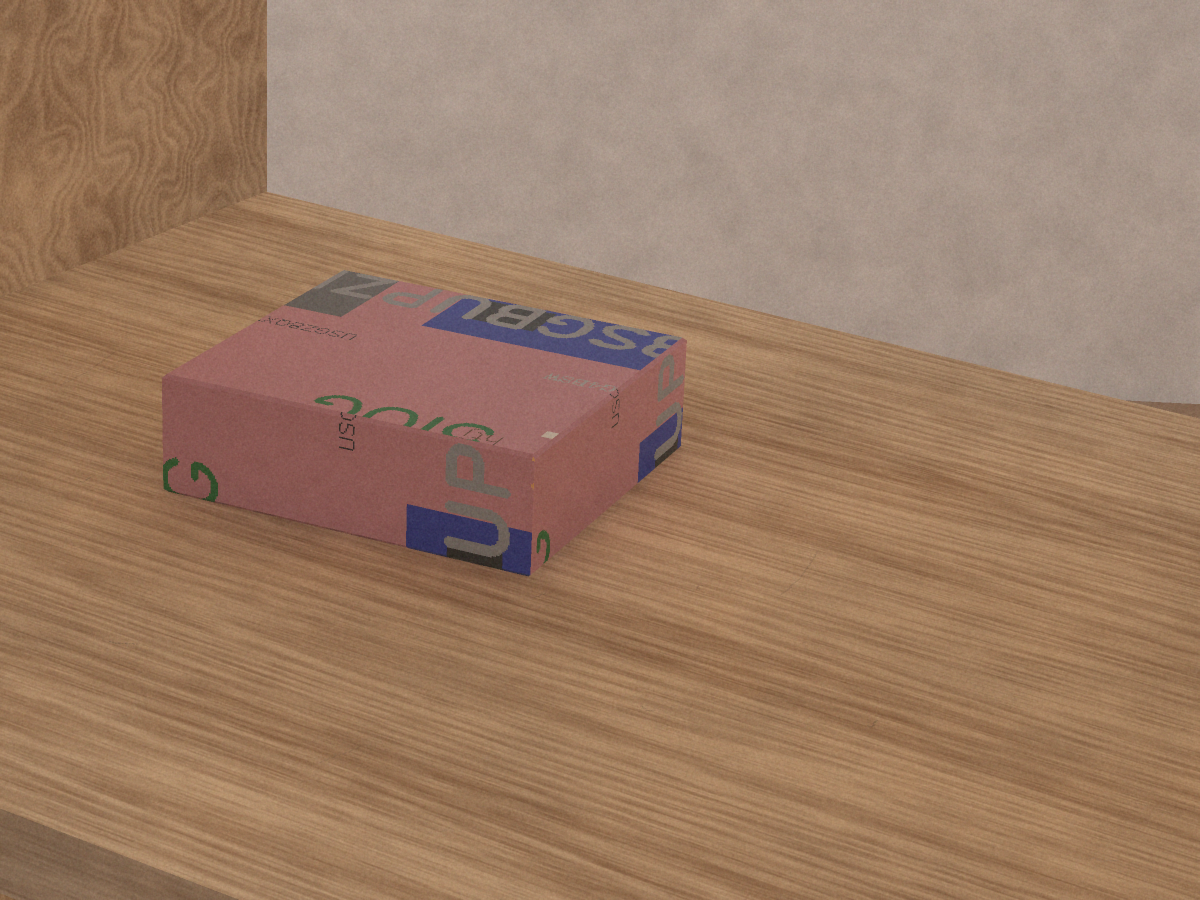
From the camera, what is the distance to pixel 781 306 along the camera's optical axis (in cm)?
347.7

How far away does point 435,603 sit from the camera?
59.7 cm

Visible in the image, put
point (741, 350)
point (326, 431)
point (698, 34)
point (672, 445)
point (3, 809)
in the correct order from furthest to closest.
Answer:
point (698, 34) → point (741, 350) → point (672, 445) → point (326, 431) → point (3, 809)

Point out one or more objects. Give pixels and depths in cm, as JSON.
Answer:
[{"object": "box", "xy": [425, 419], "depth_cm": 61.4}]

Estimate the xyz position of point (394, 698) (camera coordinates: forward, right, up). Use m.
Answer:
(0.559, -0.038, -0.046)

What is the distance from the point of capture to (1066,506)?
0.655 metres

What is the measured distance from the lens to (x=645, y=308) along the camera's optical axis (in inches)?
29.90

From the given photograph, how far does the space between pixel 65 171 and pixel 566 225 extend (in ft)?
8.848

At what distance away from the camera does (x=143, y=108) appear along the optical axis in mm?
778

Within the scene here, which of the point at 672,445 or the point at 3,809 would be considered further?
the point at 672,445

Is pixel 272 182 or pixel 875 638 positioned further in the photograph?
pixel 272 182

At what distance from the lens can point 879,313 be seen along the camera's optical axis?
11.407 feet

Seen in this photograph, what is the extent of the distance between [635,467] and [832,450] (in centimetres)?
5.3

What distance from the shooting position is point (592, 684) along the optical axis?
1.861 ft

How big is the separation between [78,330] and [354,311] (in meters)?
0.092

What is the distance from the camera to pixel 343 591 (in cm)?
60.0

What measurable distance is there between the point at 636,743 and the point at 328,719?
0.057 m

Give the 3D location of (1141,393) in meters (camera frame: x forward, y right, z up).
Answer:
(3.507, 0.633, 0.066)
